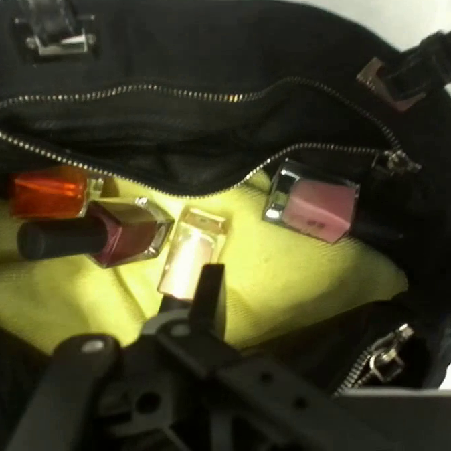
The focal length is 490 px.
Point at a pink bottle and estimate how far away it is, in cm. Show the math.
Position in the image: (320, 206)
Endpoints: (270, 188), (353, 217)
Apparent span = sqrt((353 - 270)^2 + (217 - 188)^2) = 88 px
True span ≈ 4.5 cm
Distance = focal length * true span / apparent span = 490 * 4.5 / 88 = 25.1 cm
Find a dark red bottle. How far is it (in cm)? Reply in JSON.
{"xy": [130, 232], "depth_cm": 24.3}
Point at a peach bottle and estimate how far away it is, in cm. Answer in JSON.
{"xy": [190, 257], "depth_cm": 25.5}
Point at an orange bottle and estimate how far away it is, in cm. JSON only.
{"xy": [48, 194], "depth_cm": 24.8}
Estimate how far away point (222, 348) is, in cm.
10.7
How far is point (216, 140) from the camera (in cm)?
23.5
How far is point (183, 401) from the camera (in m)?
0.116
